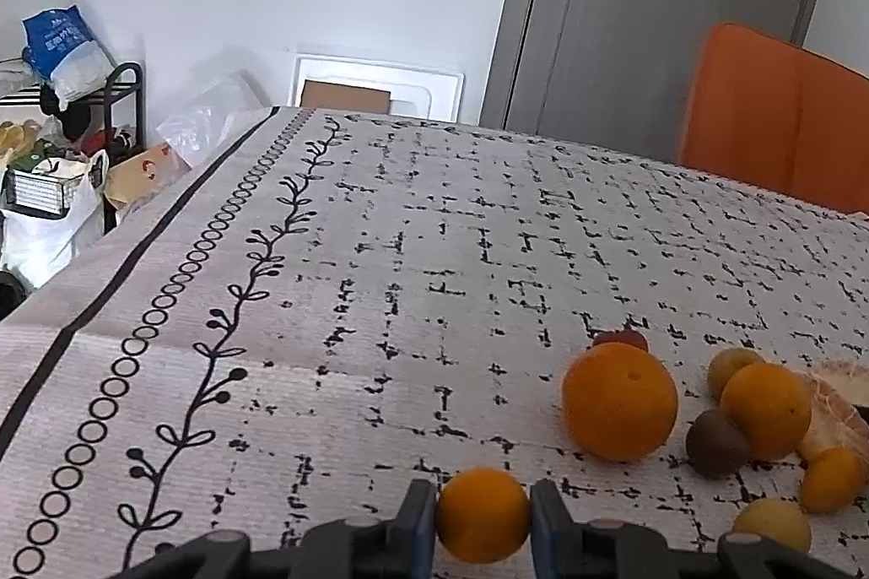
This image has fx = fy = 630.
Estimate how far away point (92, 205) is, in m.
1.30
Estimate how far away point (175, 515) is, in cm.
16.3
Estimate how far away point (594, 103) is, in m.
1.66
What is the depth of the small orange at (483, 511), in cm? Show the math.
Physical size ≈ 2.3 cm
Opposite edges: (483, 468), (483, 565)
Size in the image = 565 - 468 = 97 px
Depth = focal length · physical size / size in the image = 630 · 2.3 / 97 = 14.9 cm
